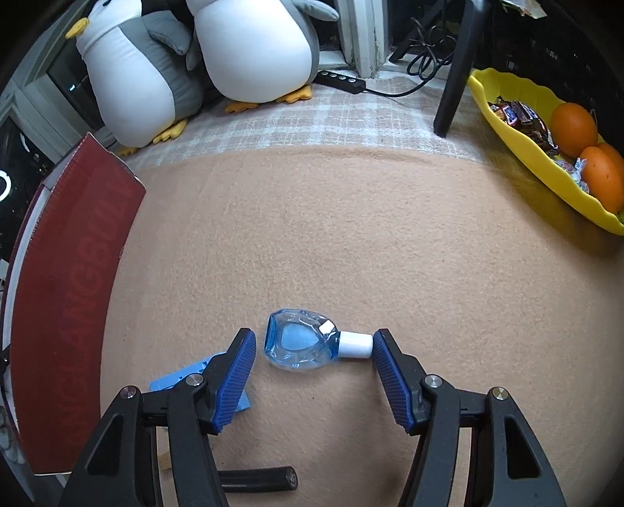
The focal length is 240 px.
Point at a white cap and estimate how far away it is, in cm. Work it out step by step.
Location: (351, 344)
Endpoints: (354, 358), (356, 332)
Size in pixels = √((356 - 354)² + (358 - 332)²) = 26 px
Actual size ≈ 1.3 cm
Depth = focal length × actual size / size in pixels = 240 × 1.3 / 26 = 12.0 cm
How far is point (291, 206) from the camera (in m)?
0.166
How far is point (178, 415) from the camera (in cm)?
5.5
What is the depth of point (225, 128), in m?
0.223
